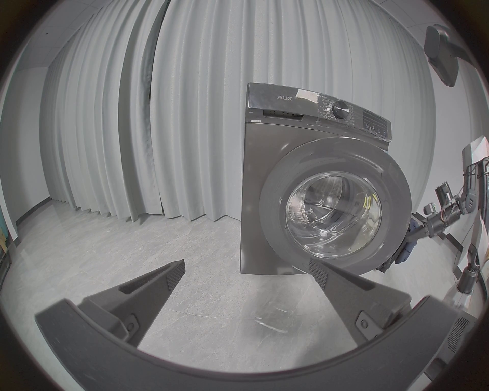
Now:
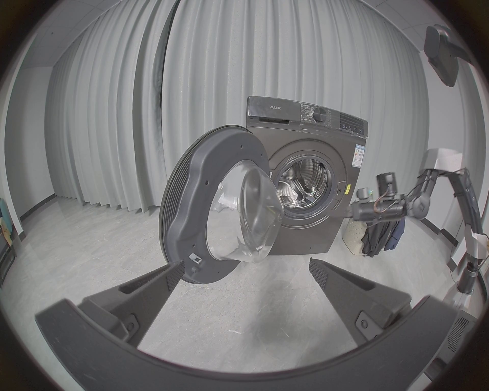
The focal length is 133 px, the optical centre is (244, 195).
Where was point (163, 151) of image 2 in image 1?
[153, 154]
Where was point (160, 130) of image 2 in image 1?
[150, 131]
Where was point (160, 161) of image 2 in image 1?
[150, 165]
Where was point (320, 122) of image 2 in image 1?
[341, 119]
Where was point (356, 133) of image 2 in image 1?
[380, 134]
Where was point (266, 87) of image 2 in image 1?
[269, 81]
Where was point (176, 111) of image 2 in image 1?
[166, 109]
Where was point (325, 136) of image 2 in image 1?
[346, 137]
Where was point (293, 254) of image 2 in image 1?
[299, 274]
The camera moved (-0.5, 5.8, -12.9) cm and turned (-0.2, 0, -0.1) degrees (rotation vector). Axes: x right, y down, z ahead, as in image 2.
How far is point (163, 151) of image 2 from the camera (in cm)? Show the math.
Same point in image 1: (153, 154)
Lens distortion: too large to triangulate
Depth by eye: about 99.6 cm
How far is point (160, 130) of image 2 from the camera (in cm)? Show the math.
Same point in image 1: (150, 131)
Lens distortion: too large to triangulate
Depth by eye: about 92.3 cm
